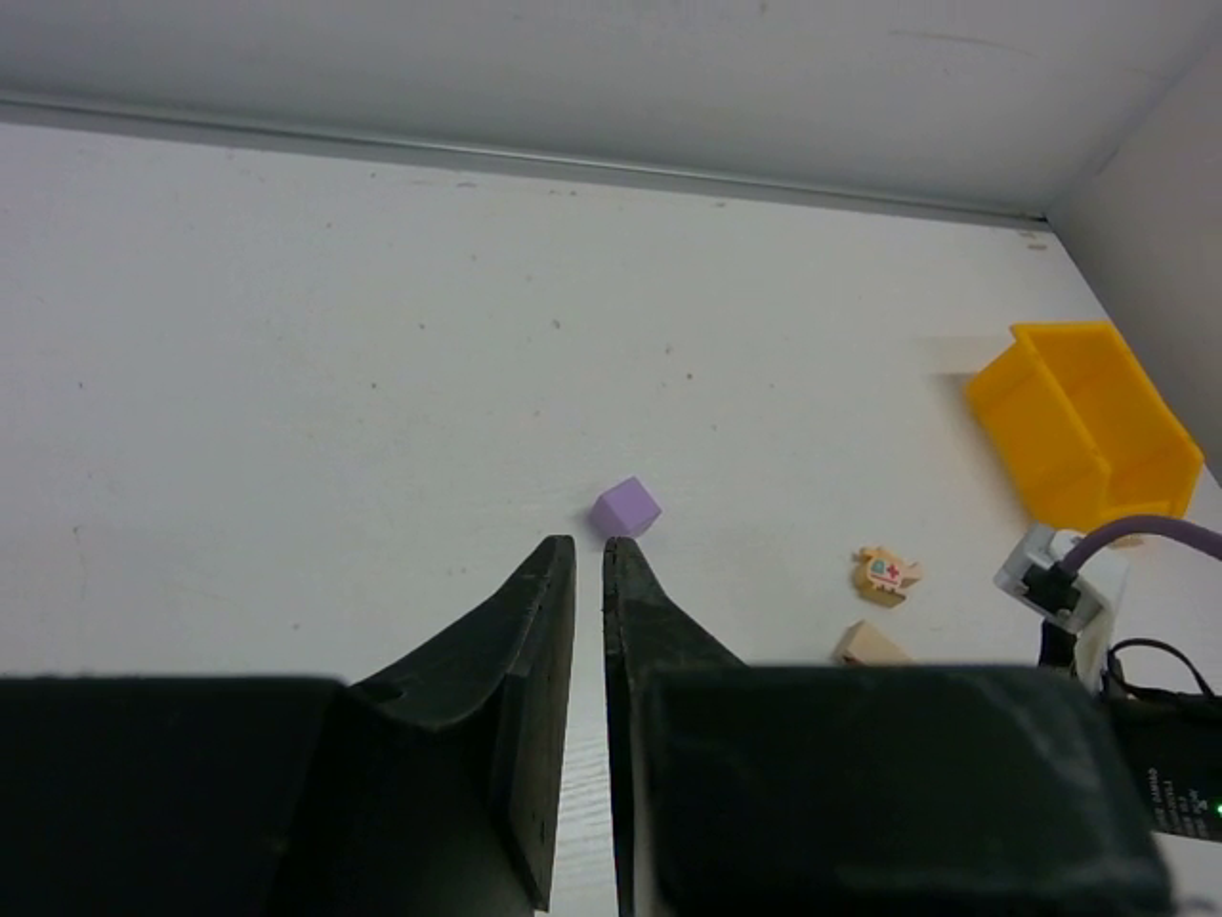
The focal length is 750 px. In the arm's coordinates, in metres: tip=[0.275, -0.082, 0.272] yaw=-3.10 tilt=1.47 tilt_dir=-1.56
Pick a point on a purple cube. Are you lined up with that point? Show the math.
Purple cube: pixel (625, 511)
Going straight down, the gripper lands at: (445, 786)
Gap right in the picture ≈ 0.082 m
Gap up in the picture ≈ 0.150 m
Picture right, in the arm's axes = (cos(yaw), sin(yaw)) = (cos(-3.10), sin(-3.10)) = (-0.999, -0.042)
Picture up, in the arm's axes = (-sin(yaw), cos(yaw)) = (0.042, -0.999)
Move = gap right * picture right + gap up * picture up = 0.082 * (-0.999, -0.042) + 0.150 * (0.042, -0.999) = (-0.076, -0.153) m
New position = tip + move = (0.275, -0.082) + (-0.076, -0.153) = (0.199, -0.235) m
Length of the move = sqrt((-0.076)^2 + (-0.153)^2) = 0.171 m
Lined up (within 0.02 m)? 0.171 >= 0.02, so no
